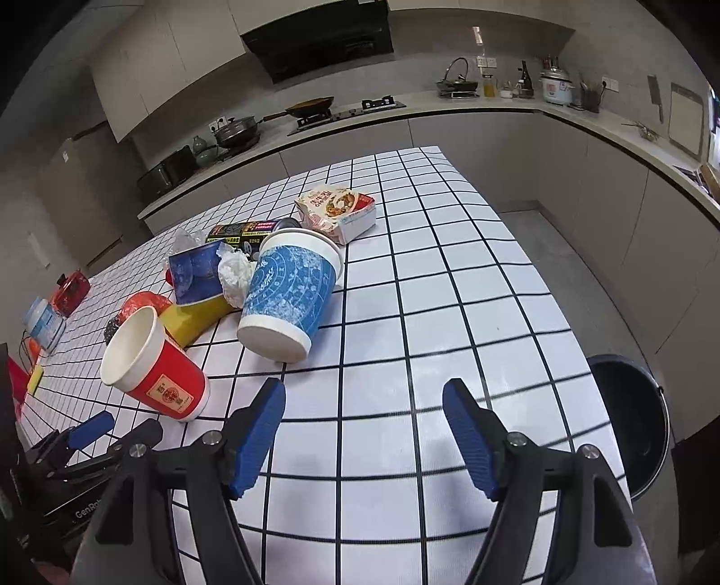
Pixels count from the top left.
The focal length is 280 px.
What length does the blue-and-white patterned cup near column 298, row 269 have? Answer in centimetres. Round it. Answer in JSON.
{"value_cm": 10}

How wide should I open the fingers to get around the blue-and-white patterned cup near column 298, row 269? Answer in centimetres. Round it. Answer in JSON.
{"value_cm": 6}

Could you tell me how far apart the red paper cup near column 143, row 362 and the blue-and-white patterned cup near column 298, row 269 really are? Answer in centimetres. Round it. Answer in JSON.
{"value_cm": 12}

